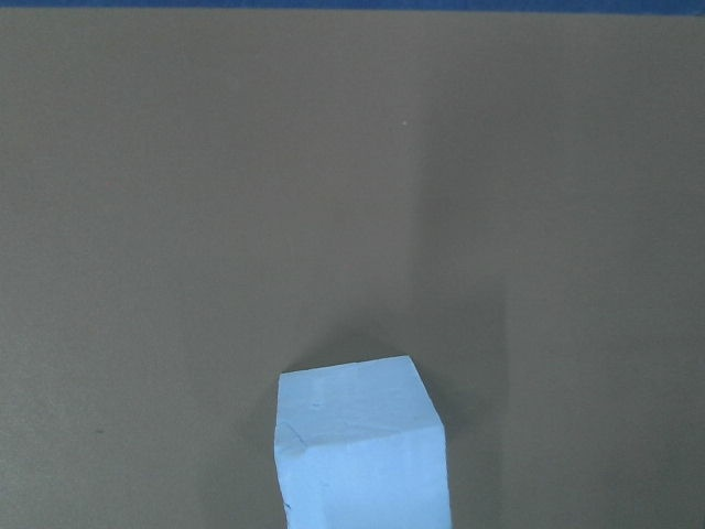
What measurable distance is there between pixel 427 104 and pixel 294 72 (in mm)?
54

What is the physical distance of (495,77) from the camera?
0.21 metres

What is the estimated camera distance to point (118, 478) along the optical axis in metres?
0.23

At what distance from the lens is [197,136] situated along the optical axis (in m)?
0.20

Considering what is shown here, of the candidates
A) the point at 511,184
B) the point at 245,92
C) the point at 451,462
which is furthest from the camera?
the point at 451,462

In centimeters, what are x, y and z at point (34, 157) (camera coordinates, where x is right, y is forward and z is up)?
(-12.1, 19.5, 4.2)

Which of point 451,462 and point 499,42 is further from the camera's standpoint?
point 451,462

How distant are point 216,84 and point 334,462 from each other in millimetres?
144

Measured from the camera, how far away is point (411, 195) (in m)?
0.21

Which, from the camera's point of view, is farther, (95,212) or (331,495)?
(95,212)

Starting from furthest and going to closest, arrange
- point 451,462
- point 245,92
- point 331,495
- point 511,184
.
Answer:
point 451,462 > point 511,184 > point 245,92 > point 331,495

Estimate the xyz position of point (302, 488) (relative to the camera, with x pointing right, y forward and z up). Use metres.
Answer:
(-0.017, 0.169, -0.074)

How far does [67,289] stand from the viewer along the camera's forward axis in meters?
0.21

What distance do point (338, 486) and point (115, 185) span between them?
0.461ft

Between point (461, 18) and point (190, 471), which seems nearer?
point (461, 18)

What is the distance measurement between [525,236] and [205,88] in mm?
146

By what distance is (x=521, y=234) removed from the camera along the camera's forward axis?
0.22 metres

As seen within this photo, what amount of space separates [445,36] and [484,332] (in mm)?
127

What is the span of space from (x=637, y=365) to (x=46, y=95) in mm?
281

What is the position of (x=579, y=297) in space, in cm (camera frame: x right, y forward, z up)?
(10.4, 23.4, -1.4)

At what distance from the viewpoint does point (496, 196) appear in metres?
0.22

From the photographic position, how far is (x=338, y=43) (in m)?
0.20

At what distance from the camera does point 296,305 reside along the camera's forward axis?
0.726 feet
